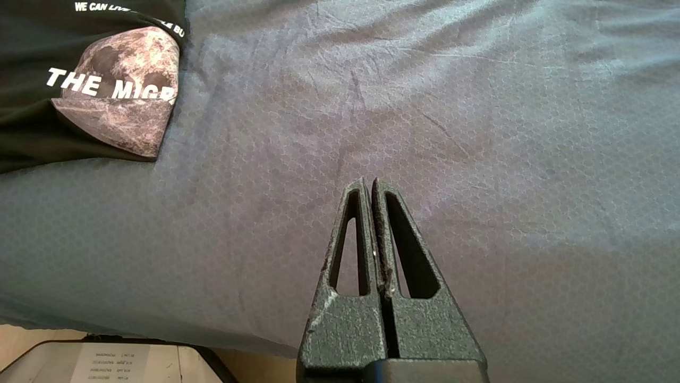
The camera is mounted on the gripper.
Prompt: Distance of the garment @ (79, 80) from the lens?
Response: Depth: 28.0 cm.

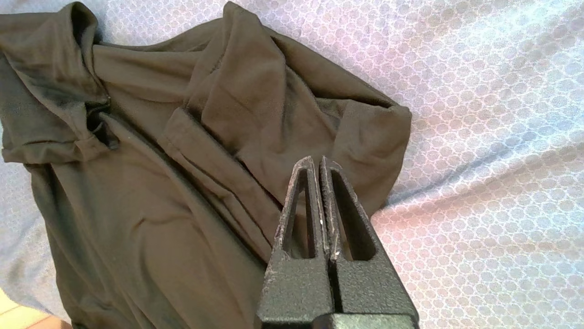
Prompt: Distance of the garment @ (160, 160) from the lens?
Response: Depth: 26.5 cm.

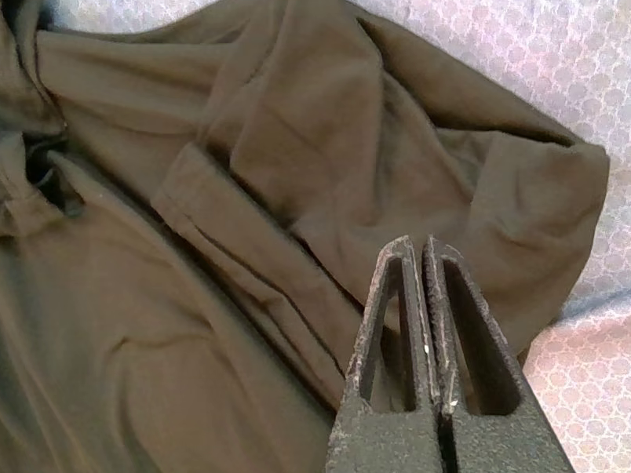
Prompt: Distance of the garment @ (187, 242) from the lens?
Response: Depth: 27.0 cm.

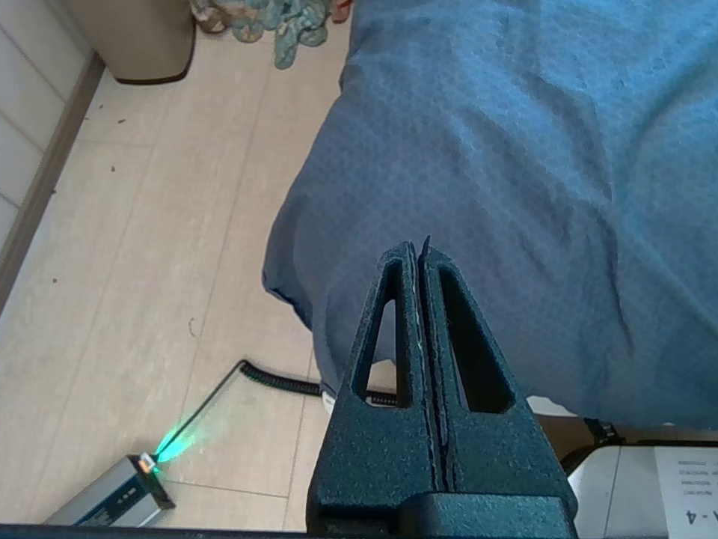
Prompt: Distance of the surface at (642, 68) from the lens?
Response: Depth: 29.8 cm.

